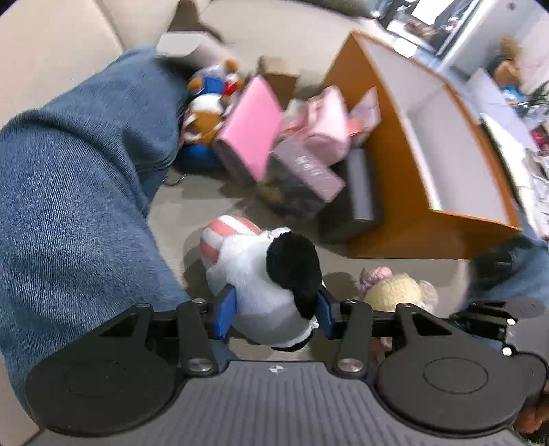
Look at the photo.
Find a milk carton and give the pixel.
I don't see any milk carton in this image.
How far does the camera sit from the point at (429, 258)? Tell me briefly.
29.9 centimeters or so.
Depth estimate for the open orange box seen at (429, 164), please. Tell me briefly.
Roughly 38.2 centimeters from the viewpoint.
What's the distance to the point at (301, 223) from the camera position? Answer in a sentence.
It's 26.1 centimeters away.
